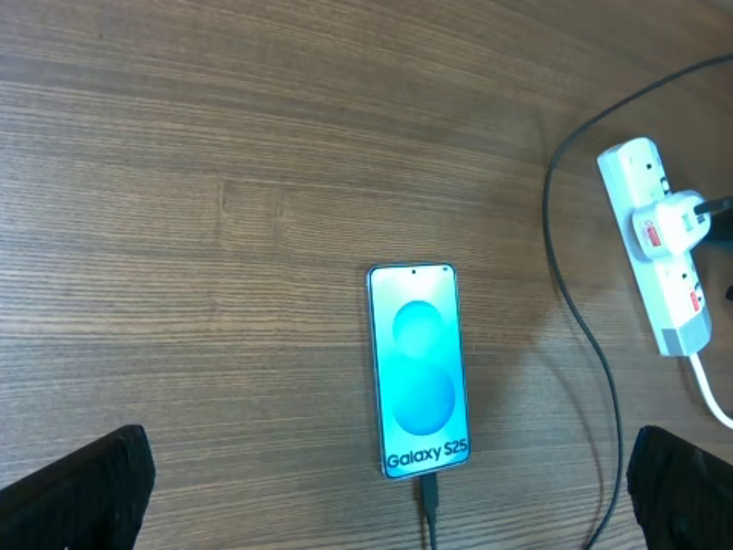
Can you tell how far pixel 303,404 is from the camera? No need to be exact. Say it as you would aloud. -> Thirty-two centimetres.
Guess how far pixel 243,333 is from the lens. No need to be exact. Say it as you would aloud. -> Thirty-one centimetres.
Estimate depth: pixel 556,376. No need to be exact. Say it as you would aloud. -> Forty-one centimetres.
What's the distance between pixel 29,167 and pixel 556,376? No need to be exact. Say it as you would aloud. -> Thirty-nine centimetres.
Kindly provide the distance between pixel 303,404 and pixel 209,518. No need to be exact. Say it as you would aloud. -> Eight centimetres.
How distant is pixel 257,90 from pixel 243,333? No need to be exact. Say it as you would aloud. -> Sixteen centimetres.
